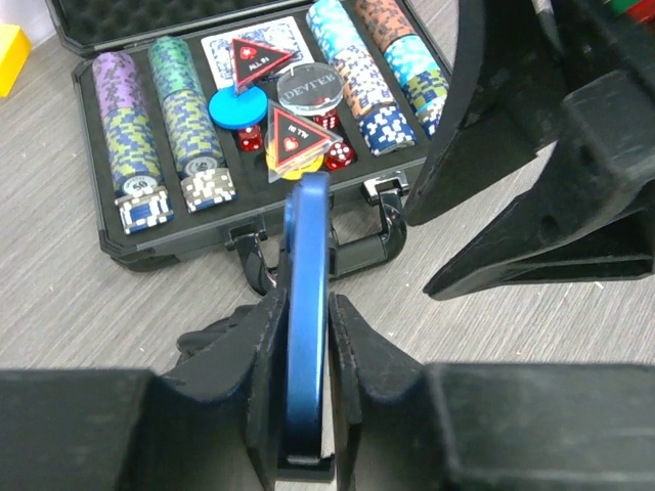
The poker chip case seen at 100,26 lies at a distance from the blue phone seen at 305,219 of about 426 mm.
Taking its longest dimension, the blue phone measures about 67 mm.
